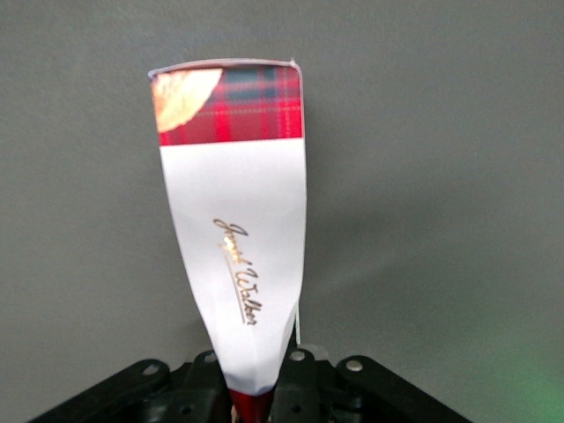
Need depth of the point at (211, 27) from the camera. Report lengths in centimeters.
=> Somewhere near 16.1 cm.
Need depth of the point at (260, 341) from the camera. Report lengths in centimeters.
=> Somewhere near 10.6 cm.
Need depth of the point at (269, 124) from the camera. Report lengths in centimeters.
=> Somewhere near 9.4 cm.
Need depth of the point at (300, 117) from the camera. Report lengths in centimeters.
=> Somewhere near 9.5 cm.
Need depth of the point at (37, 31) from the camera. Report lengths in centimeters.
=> Somewhere near 15.9 cm.
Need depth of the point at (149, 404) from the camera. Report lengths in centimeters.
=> Somewhere near 10.4 cm.
